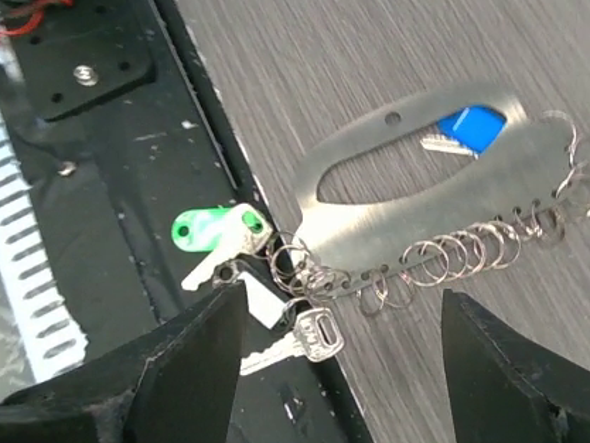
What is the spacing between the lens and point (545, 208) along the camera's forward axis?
0.861ft

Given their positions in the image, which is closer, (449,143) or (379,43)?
(449,143)

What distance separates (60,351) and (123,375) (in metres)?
0.22

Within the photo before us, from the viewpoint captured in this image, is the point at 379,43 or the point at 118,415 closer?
the point at 118,415

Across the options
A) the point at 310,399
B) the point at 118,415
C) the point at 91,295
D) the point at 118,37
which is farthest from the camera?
the point at 118,37

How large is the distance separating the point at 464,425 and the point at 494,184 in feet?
0.58

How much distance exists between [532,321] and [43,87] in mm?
286

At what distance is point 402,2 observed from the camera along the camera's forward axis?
12.02 inches

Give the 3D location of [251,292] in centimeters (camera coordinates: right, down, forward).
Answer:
(-2.1, 3.5, 27.5)

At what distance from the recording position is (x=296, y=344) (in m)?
0.27

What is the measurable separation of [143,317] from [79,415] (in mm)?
219

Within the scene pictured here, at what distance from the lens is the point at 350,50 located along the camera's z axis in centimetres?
30.3

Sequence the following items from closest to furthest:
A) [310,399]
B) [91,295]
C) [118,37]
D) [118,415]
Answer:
[118,415] < [310,399] < [91,295] < [118,37]

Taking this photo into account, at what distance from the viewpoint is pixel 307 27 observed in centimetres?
31.1

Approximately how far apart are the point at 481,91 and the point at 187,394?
9.33 inches

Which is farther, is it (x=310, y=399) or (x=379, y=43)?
(x=379, y=43)

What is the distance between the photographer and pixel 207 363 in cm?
11.4

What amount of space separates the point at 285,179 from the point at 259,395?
0.11 m

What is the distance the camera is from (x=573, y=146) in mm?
268

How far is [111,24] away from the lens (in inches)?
12.76

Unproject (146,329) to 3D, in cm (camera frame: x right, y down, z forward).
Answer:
(-7.2, 5.3, 27.7)

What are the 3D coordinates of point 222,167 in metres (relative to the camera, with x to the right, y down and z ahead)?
(-0.037, -0.028, 0.298)

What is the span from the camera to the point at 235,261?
0.28 metres
